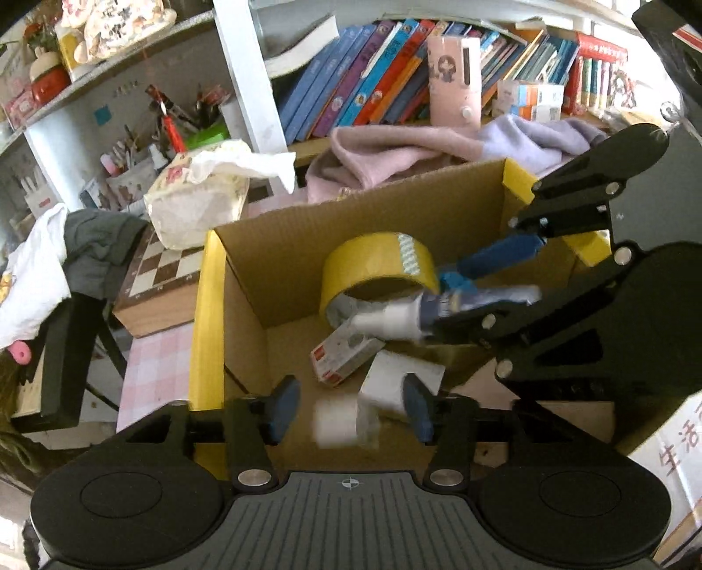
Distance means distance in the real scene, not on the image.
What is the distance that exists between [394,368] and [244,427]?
5.95 inches

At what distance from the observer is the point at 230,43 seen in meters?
0.29

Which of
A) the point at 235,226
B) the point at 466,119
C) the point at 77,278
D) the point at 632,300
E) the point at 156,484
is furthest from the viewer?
the point at 466,119

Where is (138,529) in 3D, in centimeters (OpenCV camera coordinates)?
(-3.8, 4.0, 3.8)

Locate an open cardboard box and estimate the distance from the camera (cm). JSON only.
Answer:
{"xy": [281, 245], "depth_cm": 23.0}

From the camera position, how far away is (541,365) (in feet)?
0.30

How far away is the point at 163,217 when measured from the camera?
27.5 centimetres

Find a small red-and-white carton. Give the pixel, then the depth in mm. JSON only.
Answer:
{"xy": [342, 355], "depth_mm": 234}

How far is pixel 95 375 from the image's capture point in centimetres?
75.4

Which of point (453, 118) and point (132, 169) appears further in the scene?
point (132, 169)

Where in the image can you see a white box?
(395, 382)

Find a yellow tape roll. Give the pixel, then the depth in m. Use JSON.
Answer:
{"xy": [377, 268], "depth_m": 0.211}

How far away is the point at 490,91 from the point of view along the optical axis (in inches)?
18.04

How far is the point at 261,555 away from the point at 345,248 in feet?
0.69

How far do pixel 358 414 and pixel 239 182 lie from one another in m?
0.23

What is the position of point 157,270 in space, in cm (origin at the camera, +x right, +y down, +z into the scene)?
(-21.0, -3.5, 30.5)

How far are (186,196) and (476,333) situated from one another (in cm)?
26.8

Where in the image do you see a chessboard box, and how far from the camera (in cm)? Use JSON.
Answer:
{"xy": [162, 280], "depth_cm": 29.3}

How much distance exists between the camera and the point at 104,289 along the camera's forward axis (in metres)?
0.37

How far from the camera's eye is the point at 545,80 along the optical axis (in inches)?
18.05

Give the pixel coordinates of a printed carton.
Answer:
(675, 474)

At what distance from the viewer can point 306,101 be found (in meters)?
0.44

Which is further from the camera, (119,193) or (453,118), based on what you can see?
(119,193)
